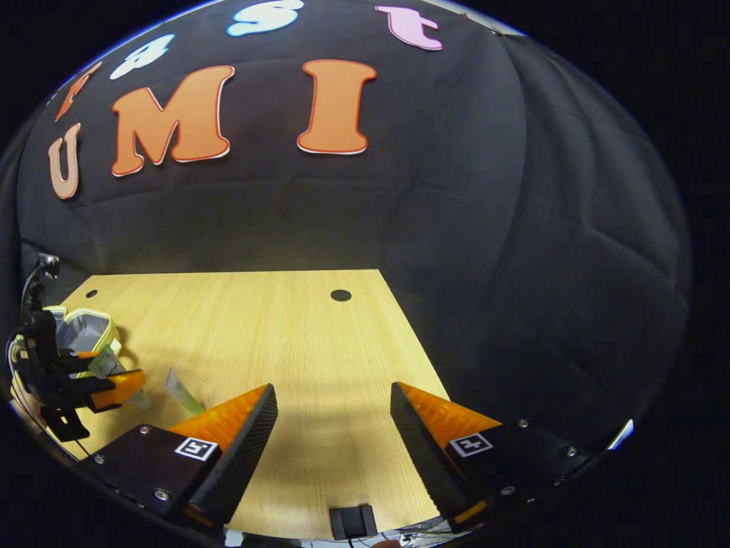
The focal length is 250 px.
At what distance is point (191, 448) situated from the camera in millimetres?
51

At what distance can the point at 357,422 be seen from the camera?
32.3 cm

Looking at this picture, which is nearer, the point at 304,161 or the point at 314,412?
the point at 314,412

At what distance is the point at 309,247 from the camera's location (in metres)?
0.68

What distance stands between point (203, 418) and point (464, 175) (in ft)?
2.52

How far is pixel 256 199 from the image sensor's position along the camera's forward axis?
54.7cm

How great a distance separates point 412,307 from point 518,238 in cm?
48.9

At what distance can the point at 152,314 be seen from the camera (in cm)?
44.0

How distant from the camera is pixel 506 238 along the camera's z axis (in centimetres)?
58.7

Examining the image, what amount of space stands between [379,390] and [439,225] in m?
0.56

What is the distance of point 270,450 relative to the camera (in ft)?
0.81

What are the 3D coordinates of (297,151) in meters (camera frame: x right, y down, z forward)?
(-0.145, -0.327, 0.493)

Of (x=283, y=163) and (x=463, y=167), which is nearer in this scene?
(x=283, y=163)

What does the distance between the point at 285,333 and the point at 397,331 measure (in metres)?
0.25

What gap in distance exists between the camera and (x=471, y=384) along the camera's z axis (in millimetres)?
772

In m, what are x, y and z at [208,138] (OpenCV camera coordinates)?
(-0.341, -0.365, 0.398)

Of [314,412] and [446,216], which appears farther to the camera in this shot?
[446,216]
